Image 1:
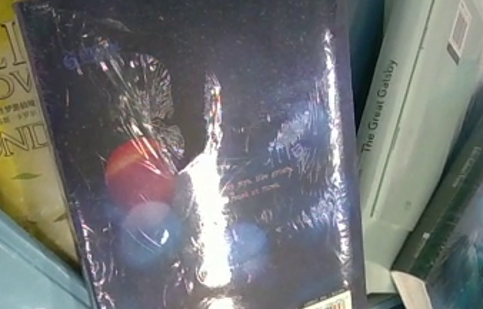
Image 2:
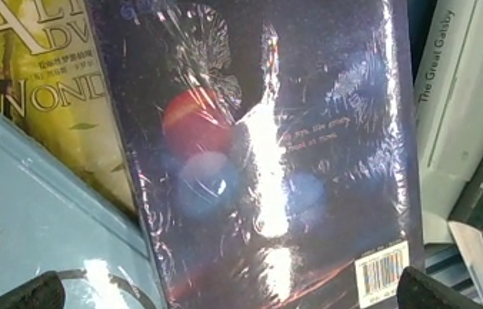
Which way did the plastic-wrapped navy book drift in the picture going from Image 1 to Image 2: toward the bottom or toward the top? Toward the top.
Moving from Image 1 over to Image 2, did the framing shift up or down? Down.
